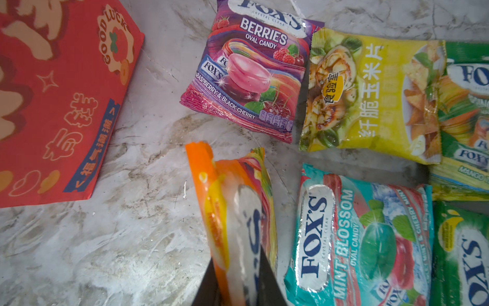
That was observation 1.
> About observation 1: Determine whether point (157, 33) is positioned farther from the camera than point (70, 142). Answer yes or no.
Yes
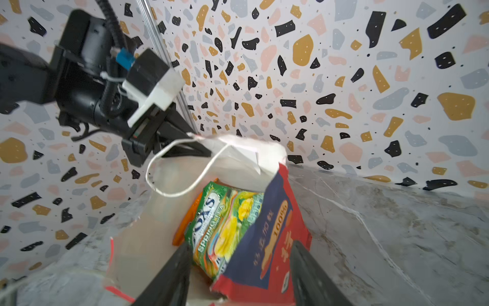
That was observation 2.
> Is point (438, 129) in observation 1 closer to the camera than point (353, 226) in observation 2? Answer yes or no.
Yes
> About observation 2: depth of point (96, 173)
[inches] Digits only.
24.4
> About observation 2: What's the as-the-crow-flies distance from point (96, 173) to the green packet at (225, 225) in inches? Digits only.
24.9
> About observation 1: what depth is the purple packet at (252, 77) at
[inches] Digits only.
7.6
